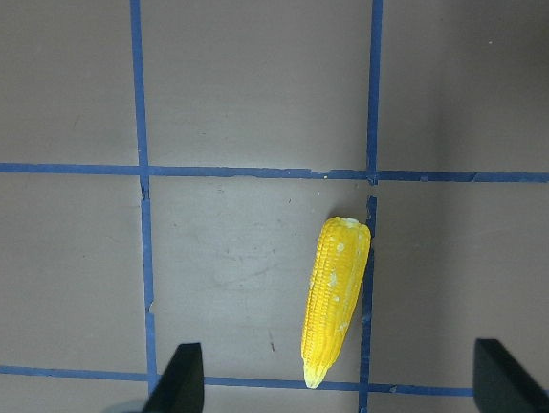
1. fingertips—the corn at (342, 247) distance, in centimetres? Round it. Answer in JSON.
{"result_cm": 27}
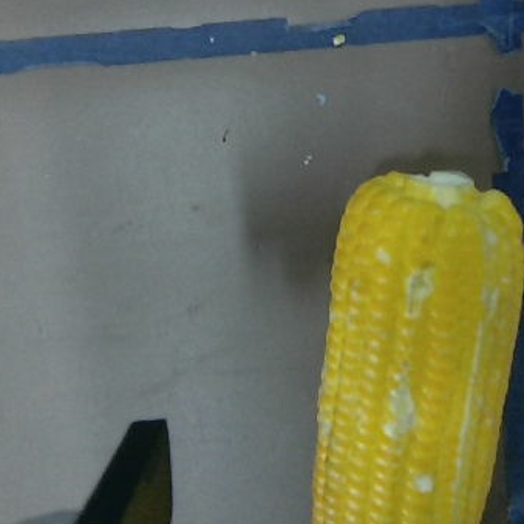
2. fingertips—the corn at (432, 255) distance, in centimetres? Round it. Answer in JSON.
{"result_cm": 4}
